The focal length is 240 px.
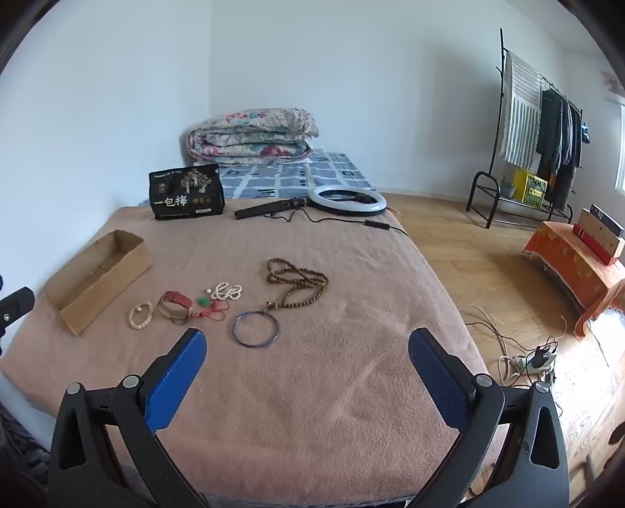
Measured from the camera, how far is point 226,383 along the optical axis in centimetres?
26.5

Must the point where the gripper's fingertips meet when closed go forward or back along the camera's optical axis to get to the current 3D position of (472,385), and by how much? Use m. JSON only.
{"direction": "back", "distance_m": 0.069}

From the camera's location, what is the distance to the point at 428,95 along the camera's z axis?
4.463 feet

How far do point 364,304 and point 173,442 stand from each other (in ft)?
1.149

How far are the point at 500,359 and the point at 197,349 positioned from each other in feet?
3.057

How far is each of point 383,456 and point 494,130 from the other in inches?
96.56

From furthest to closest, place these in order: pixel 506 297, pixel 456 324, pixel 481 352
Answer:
pixel 506 297 > pixel 481 352 > pixel 456 324

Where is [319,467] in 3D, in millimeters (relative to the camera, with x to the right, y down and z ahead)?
(12, 215, 182)

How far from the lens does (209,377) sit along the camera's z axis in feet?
0.881

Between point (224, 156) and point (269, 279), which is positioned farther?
point (224, 156)

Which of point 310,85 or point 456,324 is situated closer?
point 456,324

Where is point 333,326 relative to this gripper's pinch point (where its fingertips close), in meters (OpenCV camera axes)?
(0.037, 0.062, 0.220)

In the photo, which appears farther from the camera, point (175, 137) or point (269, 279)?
point (175, 137)

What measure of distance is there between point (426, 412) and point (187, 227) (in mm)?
670

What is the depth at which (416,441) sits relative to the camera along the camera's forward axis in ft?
0.651

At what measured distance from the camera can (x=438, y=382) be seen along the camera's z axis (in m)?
0.075

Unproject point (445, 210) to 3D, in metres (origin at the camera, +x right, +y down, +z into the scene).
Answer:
(1.065, -0.384, 1.614)

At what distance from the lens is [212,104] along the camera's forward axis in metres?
1.388

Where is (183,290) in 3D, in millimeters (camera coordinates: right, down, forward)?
(-227, 56, 398)

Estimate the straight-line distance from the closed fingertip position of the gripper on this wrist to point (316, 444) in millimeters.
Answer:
181

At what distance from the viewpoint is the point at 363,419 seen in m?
0.231

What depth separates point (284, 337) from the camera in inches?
13.09

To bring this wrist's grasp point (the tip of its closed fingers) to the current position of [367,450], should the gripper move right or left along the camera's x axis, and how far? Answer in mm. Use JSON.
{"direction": "right", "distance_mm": 65}

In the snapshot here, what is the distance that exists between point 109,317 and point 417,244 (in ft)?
4.283

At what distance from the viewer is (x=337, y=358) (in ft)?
0.995

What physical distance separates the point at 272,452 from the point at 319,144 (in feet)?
5.790

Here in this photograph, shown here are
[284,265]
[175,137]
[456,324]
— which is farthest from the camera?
[175,137]
